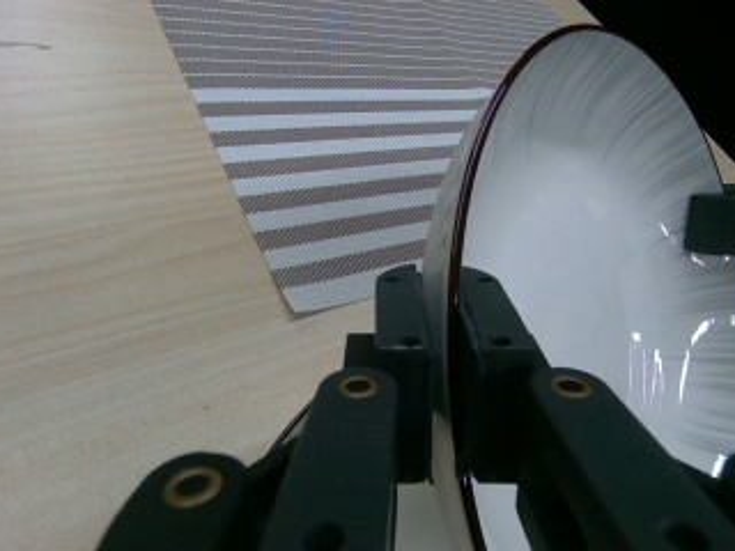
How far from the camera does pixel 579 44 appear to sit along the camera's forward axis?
0.458ft

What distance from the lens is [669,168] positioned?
18.0 cm

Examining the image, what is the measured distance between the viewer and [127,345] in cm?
19.4

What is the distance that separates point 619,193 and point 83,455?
0.676ft

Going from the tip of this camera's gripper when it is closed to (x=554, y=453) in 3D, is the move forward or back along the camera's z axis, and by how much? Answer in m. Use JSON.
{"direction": "back", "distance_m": 0.052}

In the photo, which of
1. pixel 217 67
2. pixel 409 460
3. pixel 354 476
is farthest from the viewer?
pixel 217 67

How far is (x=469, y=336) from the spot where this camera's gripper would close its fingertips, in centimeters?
3.3

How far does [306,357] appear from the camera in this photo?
21.8 centimetres

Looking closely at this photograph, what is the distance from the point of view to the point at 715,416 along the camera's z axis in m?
0.18

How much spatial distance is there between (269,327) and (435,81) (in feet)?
0.84

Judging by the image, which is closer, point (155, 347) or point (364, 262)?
point (155, 347)

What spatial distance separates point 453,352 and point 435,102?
31.6 cm

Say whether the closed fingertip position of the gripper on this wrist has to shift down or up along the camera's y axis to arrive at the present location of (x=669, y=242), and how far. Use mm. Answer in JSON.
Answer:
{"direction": "up", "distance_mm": 21}

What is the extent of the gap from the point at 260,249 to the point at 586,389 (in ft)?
0.63

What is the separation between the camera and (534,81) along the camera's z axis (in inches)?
5.19

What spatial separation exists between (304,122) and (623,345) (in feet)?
0.70

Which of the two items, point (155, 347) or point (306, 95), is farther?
point (306, 95)

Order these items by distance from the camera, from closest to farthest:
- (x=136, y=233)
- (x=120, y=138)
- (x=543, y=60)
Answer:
(x=543, y=60), (x=136, y=233), (x=120, y=138)

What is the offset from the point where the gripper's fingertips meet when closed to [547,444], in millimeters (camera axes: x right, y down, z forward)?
(7, 14, -50)

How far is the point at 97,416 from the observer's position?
177 millimetres

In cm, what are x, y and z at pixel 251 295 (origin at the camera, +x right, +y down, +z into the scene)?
(-5.1, 0.9, 22.5)

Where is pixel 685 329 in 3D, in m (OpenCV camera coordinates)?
(0.125, 0.021, 0.188)

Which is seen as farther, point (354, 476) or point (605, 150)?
point (605, 150)

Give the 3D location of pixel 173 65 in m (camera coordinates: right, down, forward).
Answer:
(-0.110, -0.119, 0.288)

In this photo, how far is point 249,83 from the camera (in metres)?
0.30

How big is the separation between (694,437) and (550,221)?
10.2cm

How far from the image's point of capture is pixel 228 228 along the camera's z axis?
24.0cm
